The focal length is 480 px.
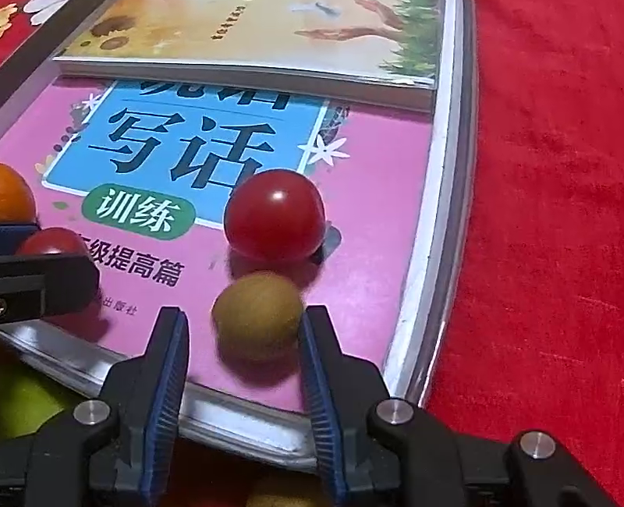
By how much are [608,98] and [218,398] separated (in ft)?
0.688

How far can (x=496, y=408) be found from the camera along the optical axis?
0.130 metres

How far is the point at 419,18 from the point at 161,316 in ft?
0.661

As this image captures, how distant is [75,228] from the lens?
17.3cm

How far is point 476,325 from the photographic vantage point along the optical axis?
145mm

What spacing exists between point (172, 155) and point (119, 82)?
0.072 meters

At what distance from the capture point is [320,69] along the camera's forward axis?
0.197m

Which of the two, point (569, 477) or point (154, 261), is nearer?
point (569, 477)

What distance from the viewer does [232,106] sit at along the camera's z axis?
0.205 m

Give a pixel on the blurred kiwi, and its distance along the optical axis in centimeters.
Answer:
(259, 315), 12.4 centimeters

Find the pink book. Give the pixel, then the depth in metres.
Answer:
[377, 165], 0.183 metres

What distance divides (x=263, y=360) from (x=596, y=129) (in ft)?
0.552

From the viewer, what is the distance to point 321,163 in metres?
0.184

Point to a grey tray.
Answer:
(459, 150)

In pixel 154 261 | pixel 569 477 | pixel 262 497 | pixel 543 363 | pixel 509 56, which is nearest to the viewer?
pixel 569 477

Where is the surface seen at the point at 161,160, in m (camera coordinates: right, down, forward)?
(-0.062, -0.038, 0.190)

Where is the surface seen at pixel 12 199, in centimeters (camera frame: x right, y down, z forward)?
(-11.0, -1.8, 15.1)

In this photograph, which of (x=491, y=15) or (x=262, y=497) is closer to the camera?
(x=262, y=497)

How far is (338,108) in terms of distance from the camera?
0.200 metres

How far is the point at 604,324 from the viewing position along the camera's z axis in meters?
0.140
